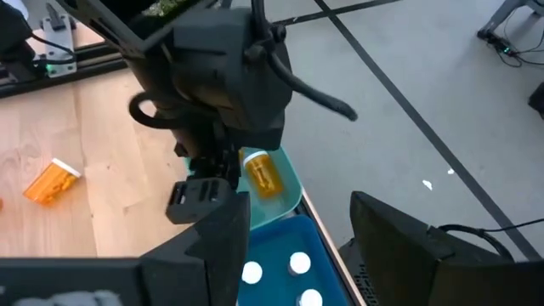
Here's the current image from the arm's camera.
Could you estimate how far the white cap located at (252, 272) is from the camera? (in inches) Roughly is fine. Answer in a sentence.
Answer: The distance between the lens and the white cap located at (252, 272) is 14 inches.
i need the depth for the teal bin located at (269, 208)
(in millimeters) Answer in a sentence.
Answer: The camera sees the teal bin located at (269, 208) at a depth of 445 millimeters.
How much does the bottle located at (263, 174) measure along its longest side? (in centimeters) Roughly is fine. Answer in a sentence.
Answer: Judging from the image, the bottle located at (263, 174) is about 8 centimeters long.
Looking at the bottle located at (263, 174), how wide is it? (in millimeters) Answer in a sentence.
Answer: The true width of the bottle located at (263, 174) is 45 millimeters.
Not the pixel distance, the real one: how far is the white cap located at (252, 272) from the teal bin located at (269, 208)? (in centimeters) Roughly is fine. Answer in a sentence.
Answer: Measured in 3D, the distance from the white cap located at (252, 272) to the teal bin located at (269, 208) is 12 centimeters.
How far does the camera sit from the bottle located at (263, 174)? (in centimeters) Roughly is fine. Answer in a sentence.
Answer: The distance from the camera to the bottle located at (263, 174) is 44 centimeters.
